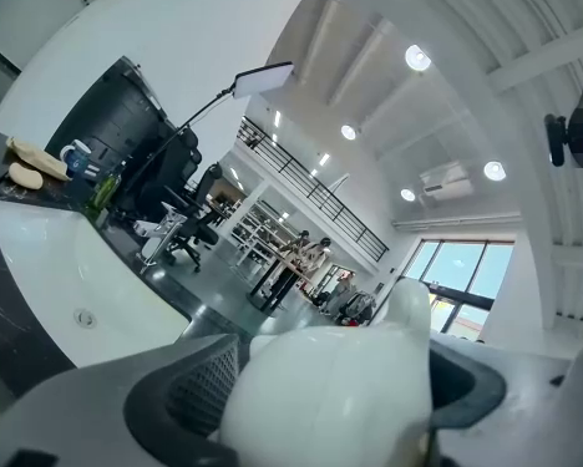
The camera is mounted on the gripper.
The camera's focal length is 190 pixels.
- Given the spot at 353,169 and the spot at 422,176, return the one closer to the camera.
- the spot at 422,176
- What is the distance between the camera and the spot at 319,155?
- ~6.17 metres
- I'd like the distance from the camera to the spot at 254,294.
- ~2.84 metres
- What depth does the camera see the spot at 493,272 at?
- ~2.90 metres
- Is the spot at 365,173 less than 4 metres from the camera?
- no
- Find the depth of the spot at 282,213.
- ~6.58 metres
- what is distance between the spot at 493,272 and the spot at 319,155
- ~6.23 metres
